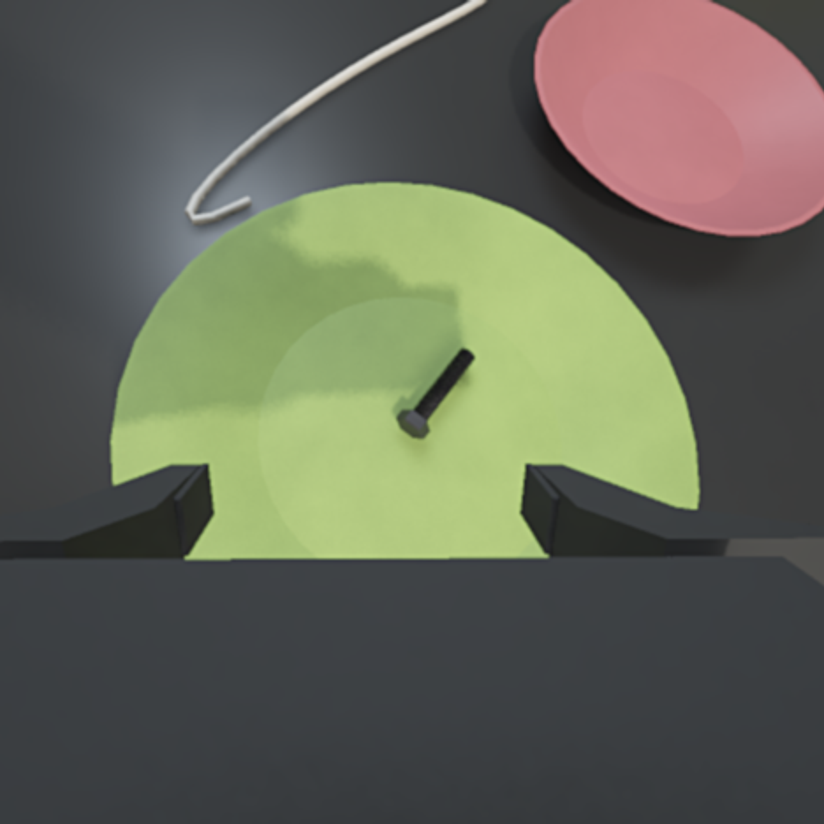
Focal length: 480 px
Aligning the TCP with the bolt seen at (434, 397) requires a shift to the right.
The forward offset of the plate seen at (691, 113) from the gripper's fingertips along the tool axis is 219 mm.
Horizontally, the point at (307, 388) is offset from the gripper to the left.
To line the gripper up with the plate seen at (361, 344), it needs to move 3 mm to the left.
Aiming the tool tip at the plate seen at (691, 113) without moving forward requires 188 mm to the right and 131 mm up.
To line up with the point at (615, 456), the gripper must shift right.
